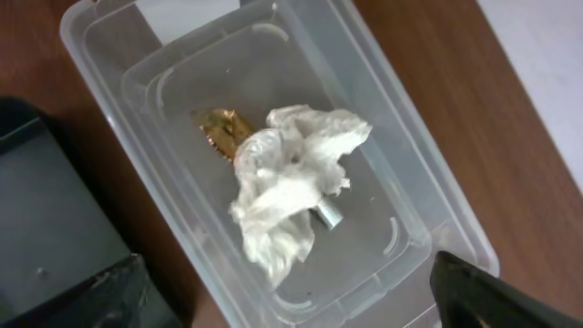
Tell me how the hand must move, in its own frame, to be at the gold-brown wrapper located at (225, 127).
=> 0.067 m to the left / 0.024 m down / 0.210 m forward
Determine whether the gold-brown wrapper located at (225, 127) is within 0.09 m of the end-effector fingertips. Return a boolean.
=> false
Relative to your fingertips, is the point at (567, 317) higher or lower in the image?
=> lower
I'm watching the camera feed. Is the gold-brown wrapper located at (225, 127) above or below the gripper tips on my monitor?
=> above
